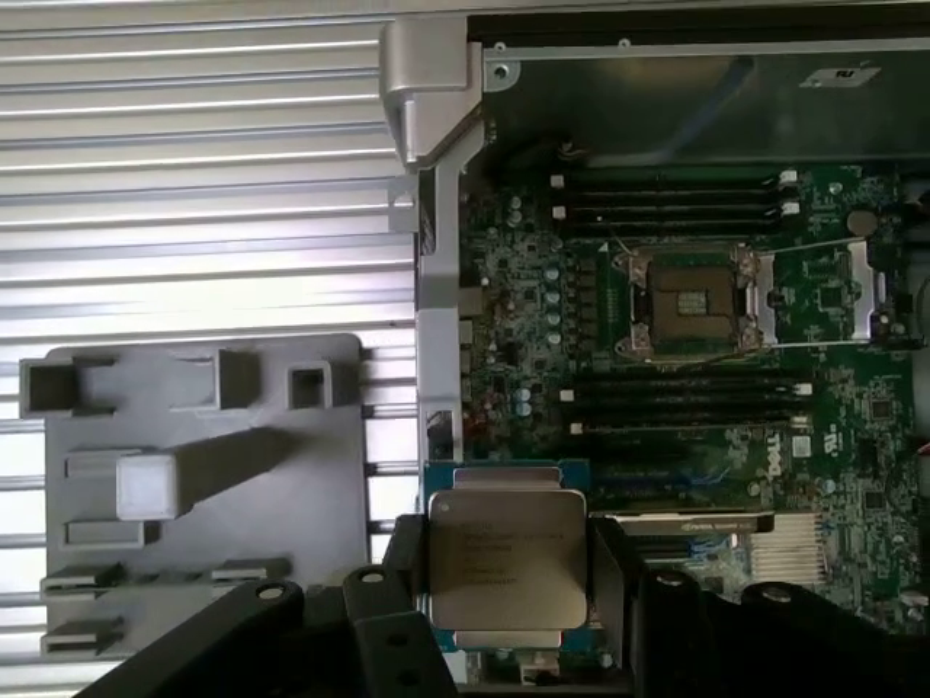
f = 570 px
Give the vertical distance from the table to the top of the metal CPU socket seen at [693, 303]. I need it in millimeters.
Approx. 20mm
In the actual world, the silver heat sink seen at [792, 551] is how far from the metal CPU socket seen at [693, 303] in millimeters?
Approx. 169mm
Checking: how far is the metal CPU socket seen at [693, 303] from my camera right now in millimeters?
Approx. 371mm
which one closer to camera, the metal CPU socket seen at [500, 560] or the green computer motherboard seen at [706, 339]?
The metal CPU socket
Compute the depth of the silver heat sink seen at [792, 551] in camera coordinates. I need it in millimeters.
Approx. 358mm
